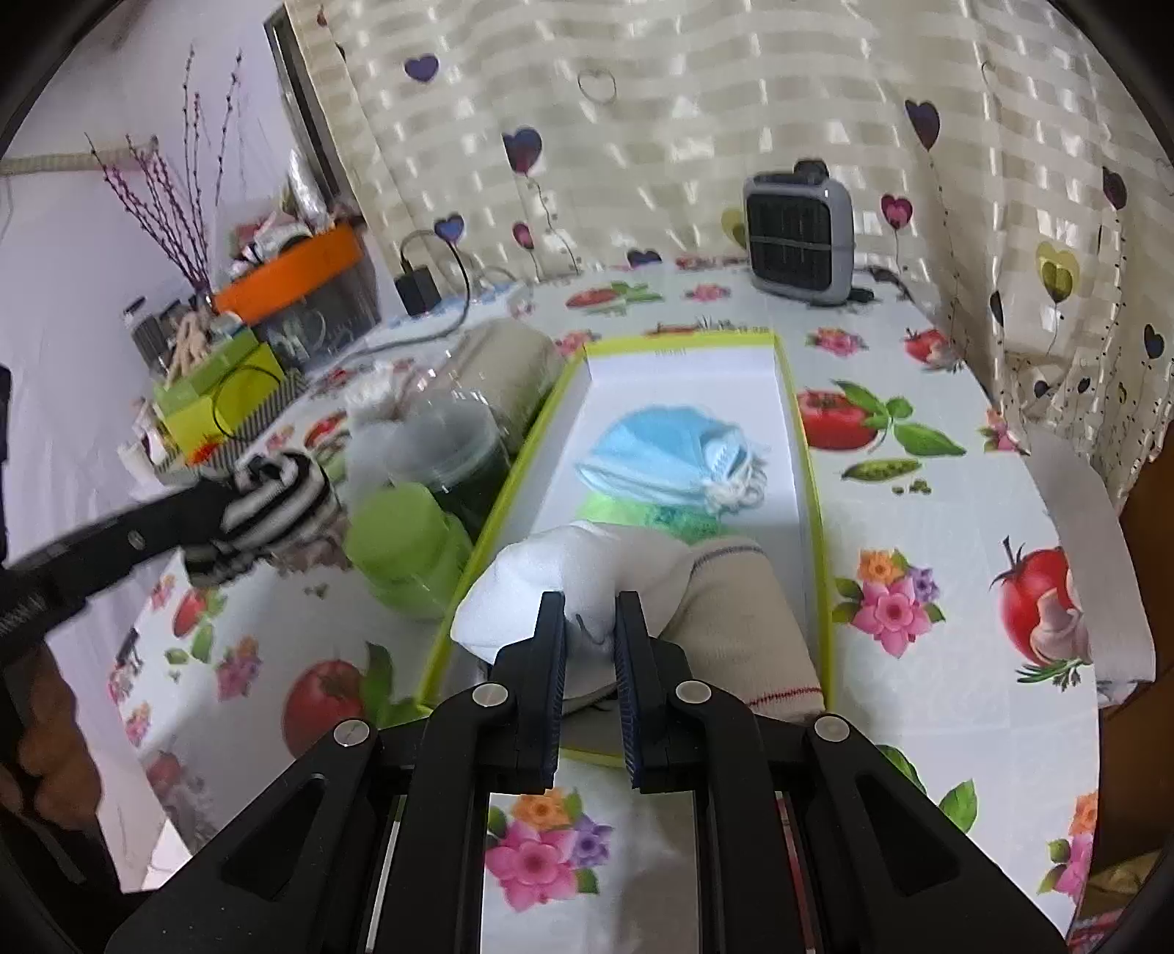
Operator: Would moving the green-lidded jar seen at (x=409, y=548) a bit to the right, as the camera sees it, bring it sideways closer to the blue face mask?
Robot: yes
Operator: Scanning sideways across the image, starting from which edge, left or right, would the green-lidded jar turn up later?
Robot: right
